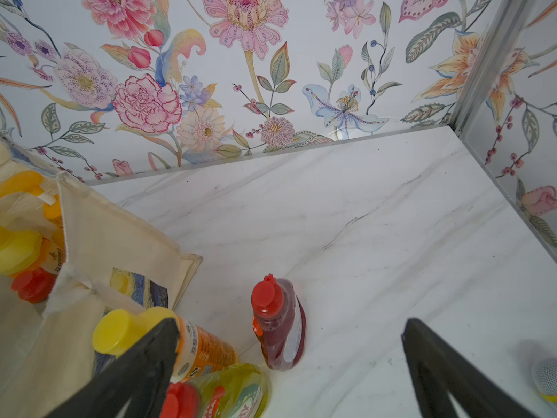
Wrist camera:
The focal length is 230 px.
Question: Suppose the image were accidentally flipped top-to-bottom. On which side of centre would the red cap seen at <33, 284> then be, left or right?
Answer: left

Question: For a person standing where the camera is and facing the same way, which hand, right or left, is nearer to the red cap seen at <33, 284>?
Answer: left

